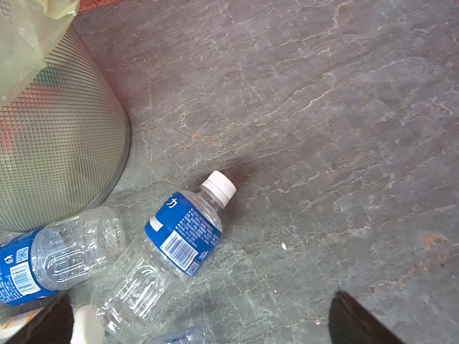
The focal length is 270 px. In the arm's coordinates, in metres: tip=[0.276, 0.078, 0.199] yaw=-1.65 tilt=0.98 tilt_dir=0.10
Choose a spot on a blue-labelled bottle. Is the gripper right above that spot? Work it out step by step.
Blue-labelled bottle: pixel (55, 256)
Where the gripper would land: (245, 308)
Gap right in the image ≈ -0.169 m
Gap up in the image ≈ 0.042 m
Image right, in the arm's axes = (cos(yaw), sin(yaw)) = (cos(-1.65), sin(-1.65)) = (-0.079, -0.997)
Image up, in the arm's axes = (-sin(yaw), cos(yaw)) = (0.997, -0.079)
Move = gap right * image right + gap up * image up = -0.169 * (-0.079, -0.997) + 0.042 * (0.997, -0.079) = (0.055, 0.165) m
Target = tip + move = (0.276, 0.078) + (0.055, 0.165) = (0.331, 0.243) m
Length of the move = sqrt(0.055^2 + 0.165^2) = 0.174 m
Lined up (within 0.02 m)? 0.174 >= 0.02, so no
